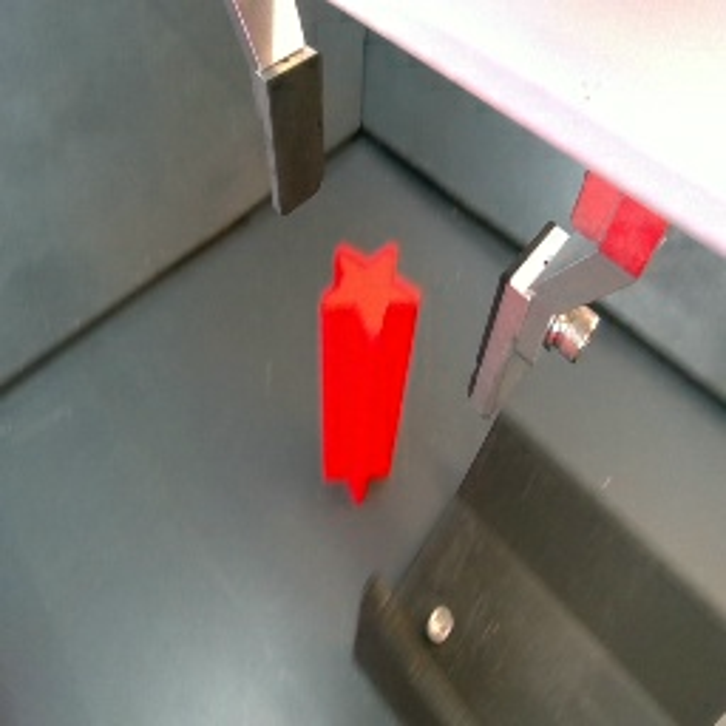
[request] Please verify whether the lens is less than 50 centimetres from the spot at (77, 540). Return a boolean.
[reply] true
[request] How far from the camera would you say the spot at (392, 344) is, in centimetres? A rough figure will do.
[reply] around 17 centimetres
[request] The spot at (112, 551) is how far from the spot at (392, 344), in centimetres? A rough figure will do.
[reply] around 16 centimetres
